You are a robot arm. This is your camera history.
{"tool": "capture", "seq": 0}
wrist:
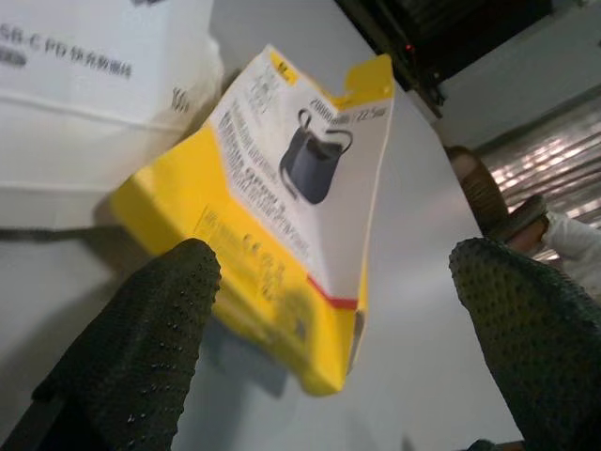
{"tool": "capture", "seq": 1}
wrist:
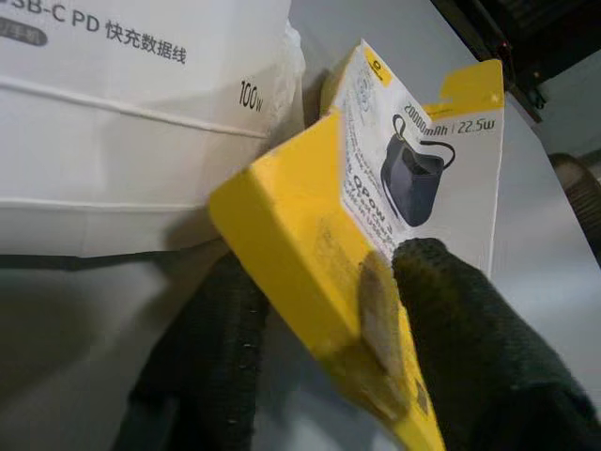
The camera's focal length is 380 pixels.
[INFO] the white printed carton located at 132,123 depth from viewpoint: 7.7 centimeters.
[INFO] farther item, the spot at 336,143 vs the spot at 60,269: The spot at 336,143.
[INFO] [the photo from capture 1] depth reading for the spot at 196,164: 9.2 centimeters.
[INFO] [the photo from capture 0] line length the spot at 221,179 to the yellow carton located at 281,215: 3.6 centimeters.
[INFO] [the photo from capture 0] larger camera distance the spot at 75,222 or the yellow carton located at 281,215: The yellow carton located at 281,215.
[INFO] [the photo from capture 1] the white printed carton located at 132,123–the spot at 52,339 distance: 4.9 centimeters.
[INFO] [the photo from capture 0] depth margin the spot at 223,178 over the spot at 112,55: 3.5 centimeters.
